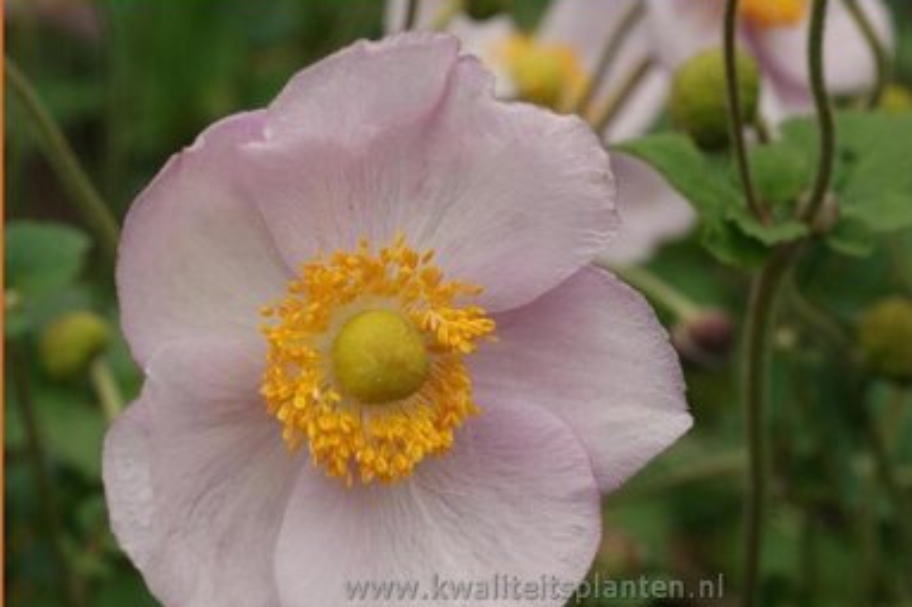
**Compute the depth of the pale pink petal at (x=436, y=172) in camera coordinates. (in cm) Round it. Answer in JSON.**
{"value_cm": 33}

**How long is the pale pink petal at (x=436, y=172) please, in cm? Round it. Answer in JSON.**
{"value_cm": 4}

